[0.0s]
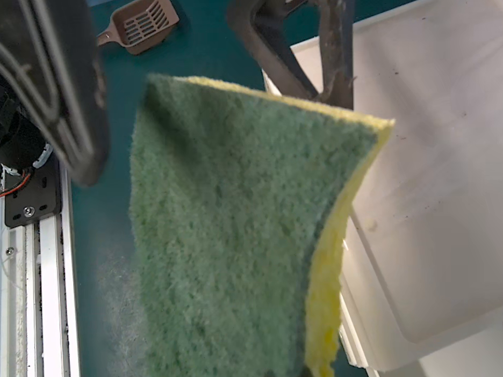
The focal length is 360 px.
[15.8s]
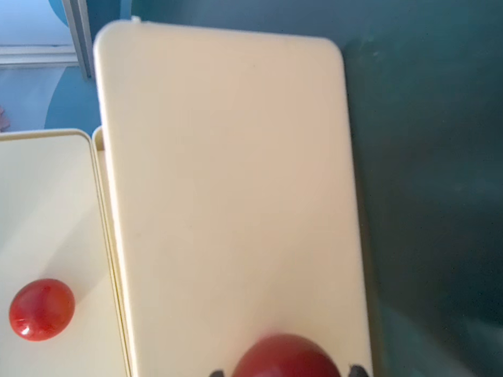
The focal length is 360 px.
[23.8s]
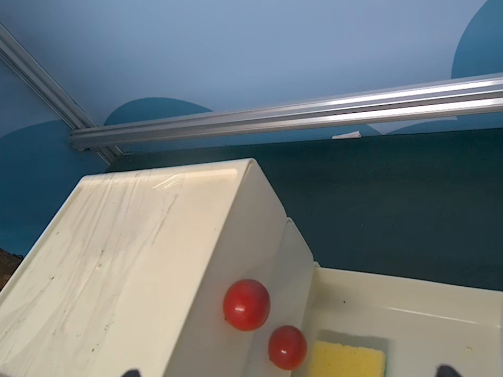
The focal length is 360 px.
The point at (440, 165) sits 46.1 cm from the camera.
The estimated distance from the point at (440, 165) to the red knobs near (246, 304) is 35.3 cm.
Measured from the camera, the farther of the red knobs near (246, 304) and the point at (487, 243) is the point at (487, 243).
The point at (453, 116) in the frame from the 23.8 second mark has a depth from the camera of 47.0 cm.
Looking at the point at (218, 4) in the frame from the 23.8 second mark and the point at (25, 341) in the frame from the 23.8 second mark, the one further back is the point at (218, 4) in the frame from the 23.8 second mark.
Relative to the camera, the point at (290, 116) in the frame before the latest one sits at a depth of 10.0 cm.
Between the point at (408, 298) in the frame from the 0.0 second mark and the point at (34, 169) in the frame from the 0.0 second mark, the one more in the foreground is the point at (408, 298) in the frame from the 0.0 second mark.
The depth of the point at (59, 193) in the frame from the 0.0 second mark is 51.7 cm.
